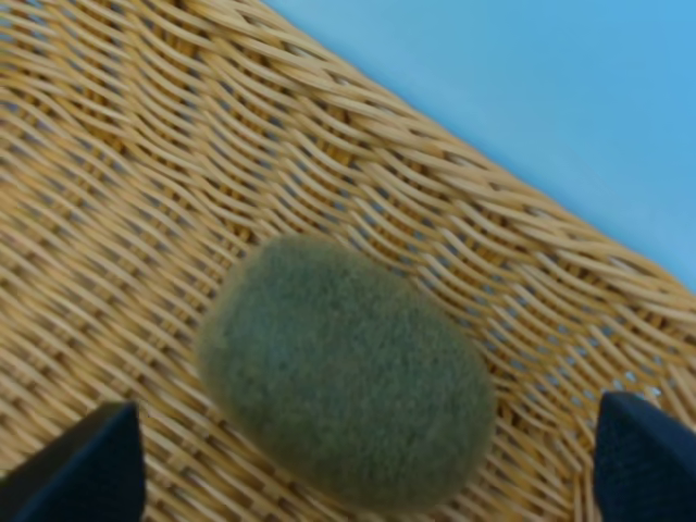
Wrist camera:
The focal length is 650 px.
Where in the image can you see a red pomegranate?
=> no red pomegranate visible
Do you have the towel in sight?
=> no
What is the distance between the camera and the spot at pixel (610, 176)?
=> roughly 6.7 inches
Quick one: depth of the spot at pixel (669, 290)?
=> roughly 6.6 inches
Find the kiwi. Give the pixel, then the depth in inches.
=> (348, 370), 5.9 inches
